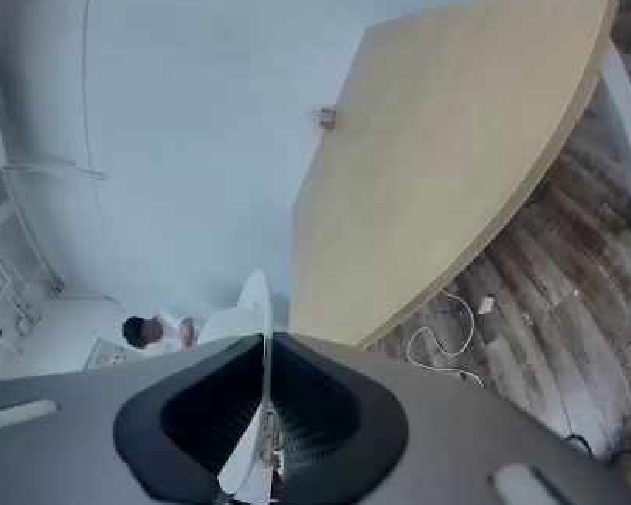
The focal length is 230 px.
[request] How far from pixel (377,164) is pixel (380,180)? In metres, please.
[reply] I'd say 0.051 metres.
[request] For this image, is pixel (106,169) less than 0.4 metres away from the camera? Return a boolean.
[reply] false
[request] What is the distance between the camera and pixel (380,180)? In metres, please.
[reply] Roughly 0.495 metres from the viewpoint.
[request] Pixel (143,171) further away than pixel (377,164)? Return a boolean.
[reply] true
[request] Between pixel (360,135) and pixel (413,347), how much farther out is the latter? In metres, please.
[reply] That's about 0.596 metres.
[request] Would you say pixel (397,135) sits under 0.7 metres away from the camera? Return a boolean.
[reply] true
